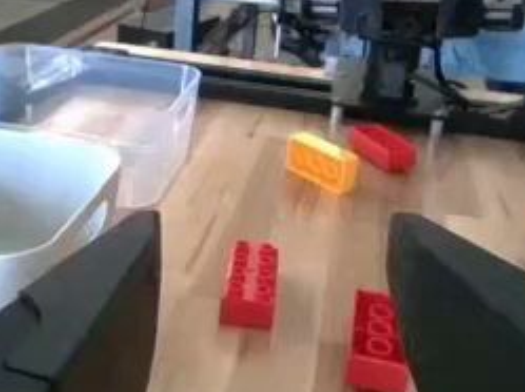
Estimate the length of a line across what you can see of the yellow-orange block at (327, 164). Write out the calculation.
Actual size: about 6.7 cm
Edge pixels: (287, 147), (355, 177)
Apparent size = sqrt((355 - 287)^2 + (177 - 147)^2) = 74 px
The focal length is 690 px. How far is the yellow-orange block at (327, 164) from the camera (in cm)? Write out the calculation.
Depth = focal length * actual size / apparent size = 690 * 6.7 / 74 = 62.5 cm
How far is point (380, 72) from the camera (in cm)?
74.6
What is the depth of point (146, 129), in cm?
67.5
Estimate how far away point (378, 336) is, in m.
0.375
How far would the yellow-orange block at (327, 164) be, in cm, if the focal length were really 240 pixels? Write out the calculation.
Depth = focal length * actual size / apparent size = 240 * 6.7 / 74 = 21.7 cm
